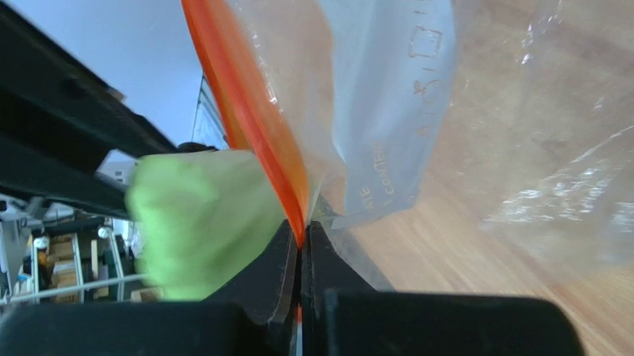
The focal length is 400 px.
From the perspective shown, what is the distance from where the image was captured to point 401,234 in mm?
402

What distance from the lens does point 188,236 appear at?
14.1 centimetres

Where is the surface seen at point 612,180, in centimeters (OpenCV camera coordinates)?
(18.4, 0.1, 25.3)

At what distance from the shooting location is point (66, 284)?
13.331 feet

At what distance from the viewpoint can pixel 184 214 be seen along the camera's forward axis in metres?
0.142

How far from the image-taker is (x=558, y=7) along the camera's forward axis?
0.894 ft

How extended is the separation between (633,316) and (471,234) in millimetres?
115

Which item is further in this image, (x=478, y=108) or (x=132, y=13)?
(x=132, y=13)

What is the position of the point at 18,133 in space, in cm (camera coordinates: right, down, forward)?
(-11.7, -1.7, 15.0)

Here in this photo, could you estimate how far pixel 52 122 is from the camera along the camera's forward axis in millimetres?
158

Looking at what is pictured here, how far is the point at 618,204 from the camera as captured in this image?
251mm

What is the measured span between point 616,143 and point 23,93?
12.33 inches

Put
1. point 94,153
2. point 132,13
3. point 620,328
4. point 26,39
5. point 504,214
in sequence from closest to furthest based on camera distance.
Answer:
point 26,39
point 94,153
point 620,328
point 504,214
point 132,13

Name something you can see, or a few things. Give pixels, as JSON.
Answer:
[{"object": "orange-red zipper", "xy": [243, 108]}, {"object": "zip-top bag", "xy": [391, 71]}]

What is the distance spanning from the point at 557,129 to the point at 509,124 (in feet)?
0.113

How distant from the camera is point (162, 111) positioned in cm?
83.9

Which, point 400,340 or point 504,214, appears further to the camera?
point 504,214

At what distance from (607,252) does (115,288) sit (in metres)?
4.706
